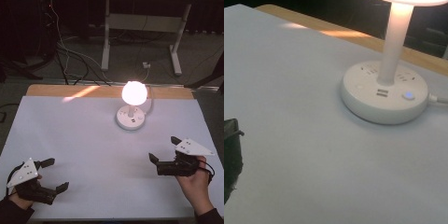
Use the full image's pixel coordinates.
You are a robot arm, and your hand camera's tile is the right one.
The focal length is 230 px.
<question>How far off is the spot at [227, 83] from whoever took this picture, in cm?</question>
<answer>34.8 cm.</answer>
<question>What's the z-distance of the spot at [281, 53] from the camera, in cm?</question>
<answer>42.6 cm.</answer>
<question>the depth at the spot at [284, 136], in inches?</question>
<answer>10.9 in.</answer>
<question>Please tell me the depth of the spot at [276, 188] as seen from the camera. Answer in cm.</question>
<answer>22.6 cm.</answer>
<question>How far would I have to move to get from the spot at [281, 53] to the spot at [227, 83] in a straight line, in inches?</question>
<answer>4.7 in.</answer>
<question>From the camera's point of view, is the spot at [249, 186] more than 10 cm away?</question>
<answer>Yes.</answer>
